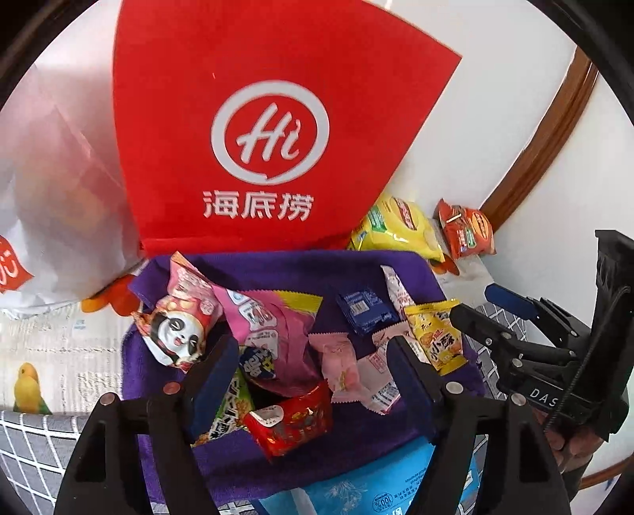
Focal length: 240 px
Query: Are the camera and point (x=376, y=403) more than 16 in apart?
Result: nope
Query: Need to know if point (x=343, y=438) is further from the camera than point (x=442, y=89).
Result: yep
Query: Find the distance between point (x=229, y=94) and point (x=251, y=235).
Result: The actual distance between point (x=229, y=94) and point (x=251, y=235) is close to 5.2 in.
Query: please estimate depth for point (x=282, y=342)
Result: Point (x=282, y=342) lies at roughly 5.9 in from the camera.
Query: What distance separates point (x=251, y=235) from the camera?
Result: The distance from the camera to point (x=251, y=235) comes out to 8.8 in.
Query: What's the range from the camera to point (x=229, y=94)?
Result: From the viewpoint of this photo, point (x=229, y=94) is 4.4 in away.
Query: How much distance separates the camera from point (x=291, y=194)?
Result: The camera sees point (x=291, y=194) at a depth of 7.7 in.
Query: Straight-line distance, point (x=291, y=194) to point (x=442, y=89)?
Result: The vector from point (x=291, y=194) to point (x=442, y=89) has a length of 6.1 in.
